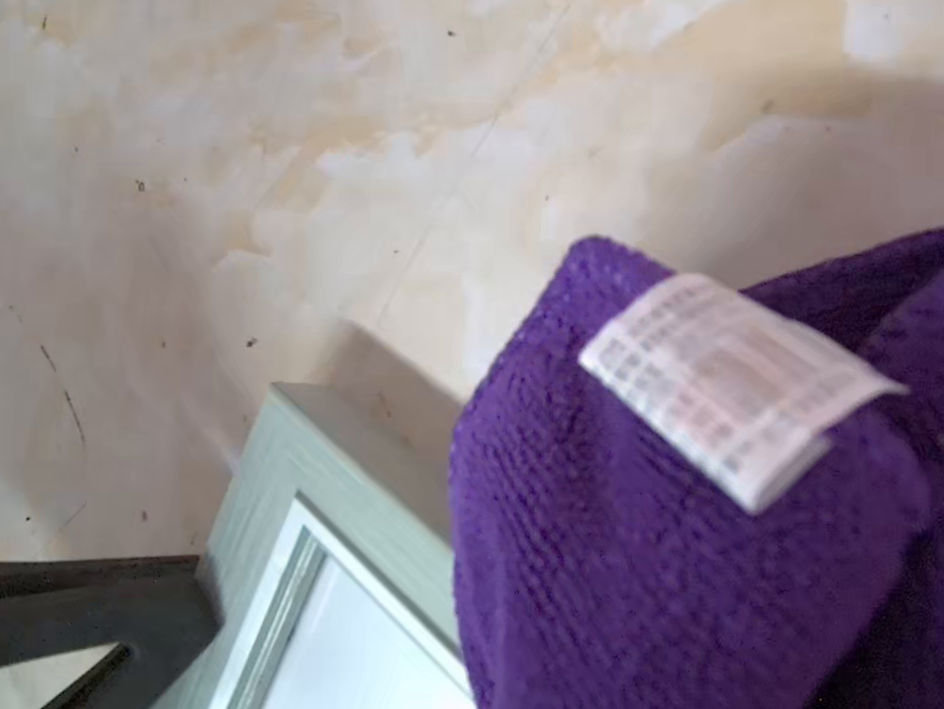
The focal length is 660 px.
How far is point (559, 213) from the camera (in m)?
0.139
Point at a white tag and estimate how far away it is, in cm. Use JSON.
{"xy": [737, 379], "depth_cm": 6.7}
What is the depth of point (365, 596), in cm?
14.7
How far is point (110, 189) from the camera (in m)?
0.224
